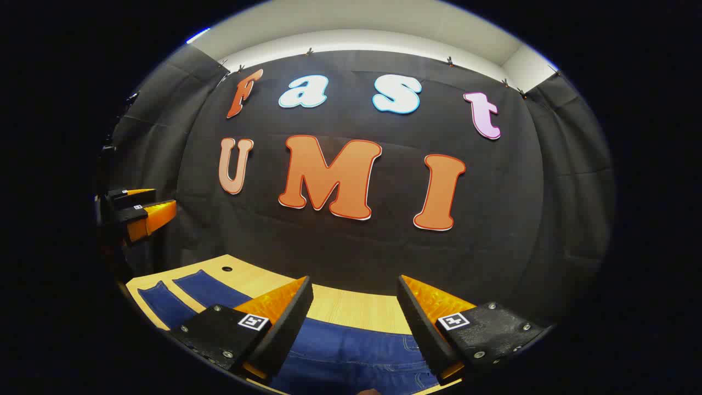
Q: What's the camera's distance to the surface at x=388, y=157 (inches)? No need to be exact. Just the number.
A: 23
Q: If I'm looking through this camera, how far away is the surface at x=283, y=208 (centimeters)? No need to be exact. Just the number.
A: 65
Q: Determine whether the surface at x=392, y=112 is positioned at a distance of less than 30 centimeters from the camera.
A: Nope
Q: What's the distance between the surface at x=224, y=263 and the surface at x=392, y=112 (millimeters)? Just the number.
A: 1076
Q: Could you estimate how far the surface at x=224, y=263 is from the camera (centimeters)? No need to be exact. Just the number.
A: 66
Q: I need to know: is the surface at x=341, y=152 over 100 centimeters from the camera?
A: Nope
